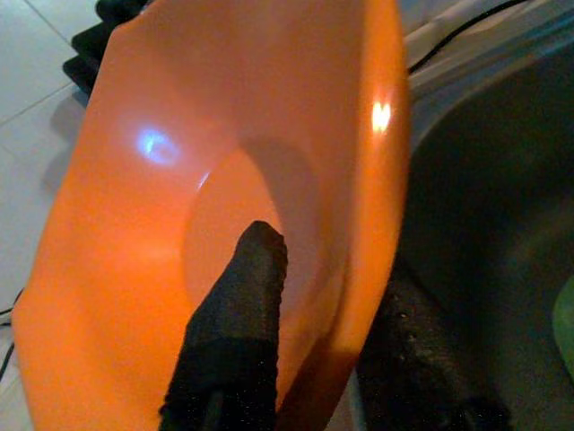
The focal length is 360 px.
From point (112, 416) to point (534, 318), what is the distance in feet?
1.053

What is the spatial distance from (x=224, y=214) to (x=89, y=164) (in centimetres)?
8.6

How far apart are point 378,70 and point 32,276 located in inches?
7.97

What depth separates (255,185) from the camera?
17.2 cm

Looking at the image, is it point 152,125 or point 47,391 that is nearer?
point 47,391

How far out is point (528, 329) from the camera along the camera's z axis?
0.294 meters

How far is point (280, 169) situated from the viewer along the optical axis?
160 mm

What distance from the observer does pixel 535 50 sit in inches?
11.08

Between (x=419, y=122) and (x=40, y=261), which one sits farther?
(x=419, y=122)

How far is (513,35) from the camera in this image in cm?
30.8

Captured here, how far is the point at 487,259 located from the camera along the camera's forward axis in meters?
0.322

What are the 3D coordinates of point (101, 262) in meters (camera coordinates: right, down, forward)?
(-0.100, 0.028, 0.196)

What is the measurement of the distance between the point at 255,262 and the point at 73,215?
165 mm

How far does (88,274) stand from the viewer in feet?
0.631

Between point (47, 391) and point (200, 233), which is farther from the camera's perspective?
point (200, 233)

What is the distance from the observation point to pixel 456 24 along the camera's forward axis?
14.06 inches

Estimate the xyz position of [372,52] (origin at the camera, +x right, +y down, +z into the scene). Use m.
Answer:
(0.015, -0.027, 0.061)

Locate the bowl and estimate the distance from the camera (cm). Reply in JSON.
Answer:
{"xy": [225, 117], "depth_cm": 18.9}
